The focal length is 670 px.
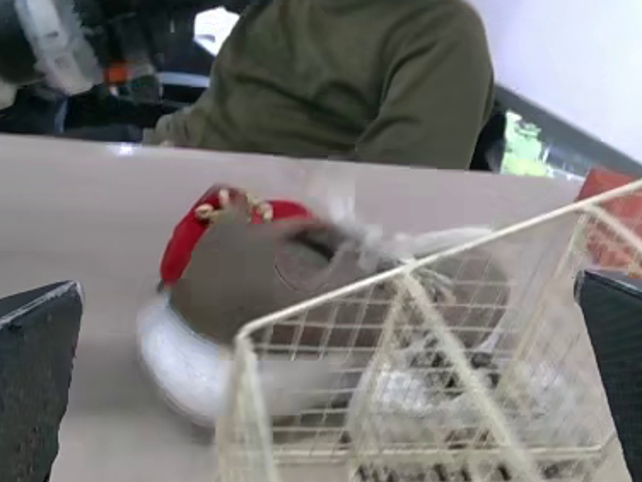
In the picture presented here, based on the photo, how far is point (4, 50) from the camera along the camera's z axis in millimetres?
273

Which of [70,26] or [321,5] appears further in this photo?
[321,5]

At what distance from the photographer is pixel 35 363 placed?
0.082 m

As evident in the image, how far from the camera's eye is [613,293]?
9.6 cm

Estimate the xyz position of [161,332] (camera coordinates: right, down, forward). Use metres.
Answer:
(-0.084, 0.048, 0.346)

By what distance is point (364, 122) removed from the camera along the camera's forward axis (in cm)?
89.6

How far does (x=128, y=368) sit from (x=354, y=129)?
0.596m

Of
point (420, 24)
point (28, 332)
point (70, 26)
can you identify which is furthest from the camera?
point (420, 24)

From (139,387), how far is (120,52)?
17.8 centimetres

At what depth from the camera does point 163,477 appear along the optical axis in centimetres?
31.3

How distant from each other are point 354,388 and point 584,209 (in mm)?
134

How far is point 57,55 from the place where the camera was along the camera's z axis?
268mm

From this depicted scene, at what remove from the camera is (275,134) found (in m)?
0.913

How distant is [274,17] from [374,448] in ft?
2.376

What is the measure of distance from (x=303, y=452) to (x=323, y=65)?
64.7 centimetres

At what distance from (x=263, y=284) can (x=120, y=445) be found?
10.5 cm

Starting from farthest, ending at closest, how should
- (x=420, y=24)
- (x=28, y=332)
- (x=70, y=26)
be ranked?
(x=420, y=24) > (x=70, y=26) > (x=28, y=332)

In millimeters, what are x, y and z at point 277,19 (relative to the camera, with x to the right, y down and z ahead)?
(-62, -305, 921)

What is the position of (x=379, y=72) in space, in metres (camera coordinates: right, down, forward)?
(0.074, -0.217, 0.874)

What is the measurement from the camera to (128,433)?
1.085 feet

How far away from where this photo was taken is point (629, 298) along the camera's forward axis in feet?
0.301

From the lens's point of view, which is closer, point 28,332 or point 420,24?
point 28,332

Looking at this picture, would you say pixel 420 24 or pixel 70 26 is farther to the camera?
pixel 420 24
